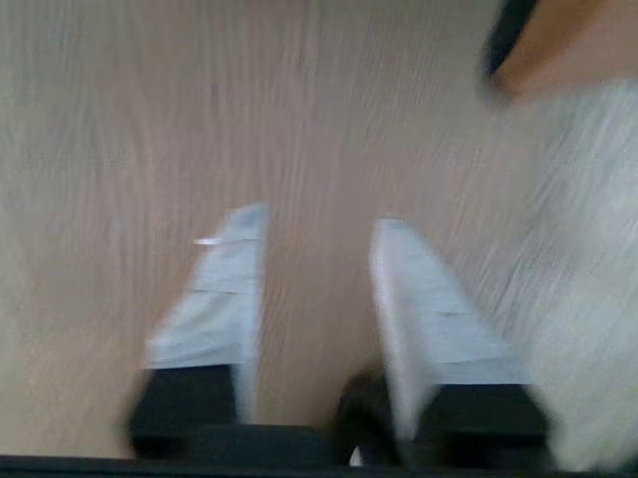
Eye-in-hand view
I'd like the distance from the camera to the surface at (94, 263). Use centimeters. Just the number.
27.2
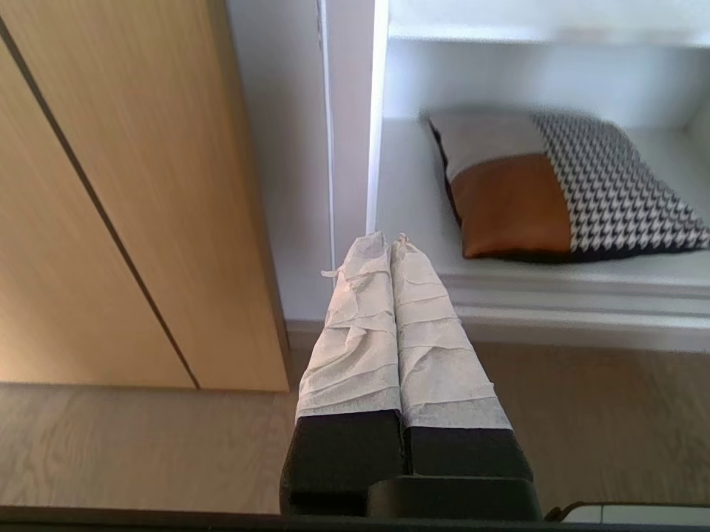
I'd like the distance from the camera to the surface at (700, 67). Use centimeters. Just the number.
111.1
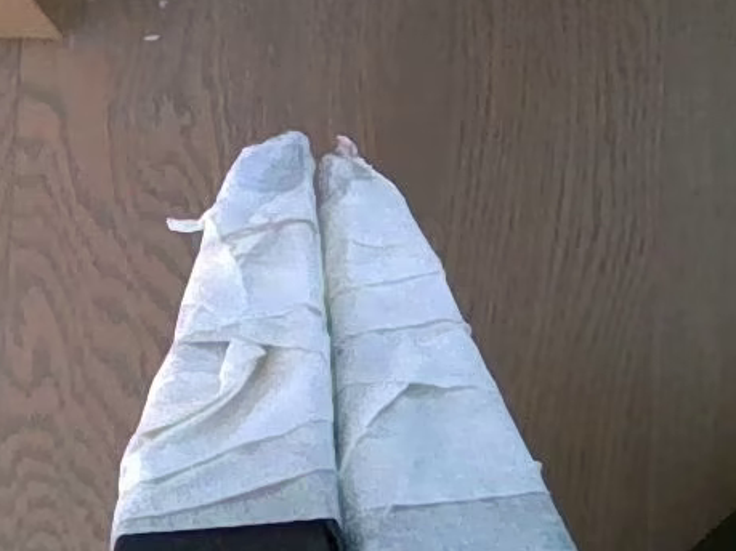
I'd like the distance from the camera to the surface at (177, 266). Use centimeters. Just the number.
64.3
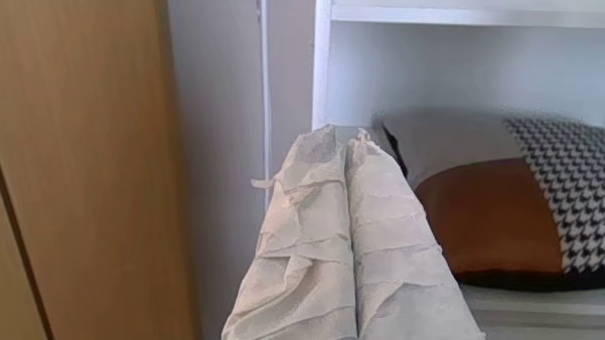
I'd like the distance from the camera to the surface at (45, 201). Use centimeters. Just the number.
59.5
